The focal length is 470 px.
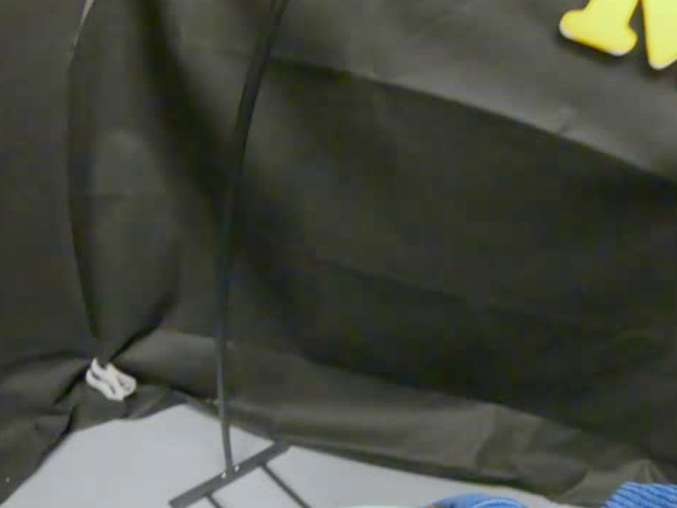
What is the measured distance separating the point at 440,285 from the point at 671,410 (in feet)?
1.850

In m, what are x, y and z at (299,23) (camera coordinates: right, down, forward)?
(-0.080, -0.381, 0.603)

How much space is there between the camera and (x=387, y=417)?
0.948 metres

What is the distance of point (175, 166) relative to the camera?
80.5cm

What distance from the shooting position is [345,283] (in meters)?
0.786

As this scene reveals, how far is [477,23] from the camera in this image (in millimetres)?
531

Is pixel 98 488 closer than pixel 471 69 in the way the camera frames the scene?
No

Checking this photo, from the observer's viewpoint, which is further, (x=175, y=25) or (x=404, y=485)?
(x=404, y=485)

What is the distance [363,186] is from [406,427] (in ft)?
2.007

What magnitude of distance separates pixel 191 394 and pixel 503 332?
29.96 inches

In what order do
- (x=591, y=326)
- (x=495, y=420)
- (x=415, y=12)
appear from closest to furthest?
(x=415, y=12)
(x=591, y=326)
(x=495, y=420)

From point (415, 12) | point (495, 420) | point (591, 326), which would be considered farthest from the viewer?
point (495, 420)

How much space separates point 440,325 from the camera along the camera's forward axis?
2.525 ft

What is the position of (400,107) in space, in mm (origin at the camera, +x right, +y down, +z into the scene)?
(75, -234, 615)

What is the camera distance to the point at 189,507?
810mm

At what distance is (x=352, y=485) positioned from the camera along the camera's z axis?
902 mm

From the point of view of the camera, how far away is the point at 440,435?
929 mm

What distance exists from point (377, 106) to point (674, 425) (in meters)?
0.890

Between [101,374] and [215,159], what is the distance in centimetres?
63.0

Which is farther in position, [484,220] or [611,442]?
[611,442]

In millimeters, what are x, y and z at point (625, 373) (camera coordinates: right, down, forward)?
(524, 245, 705)

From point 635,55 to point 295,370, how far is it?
0.908 meters

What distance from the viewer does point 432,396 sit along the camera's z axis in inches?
36.23
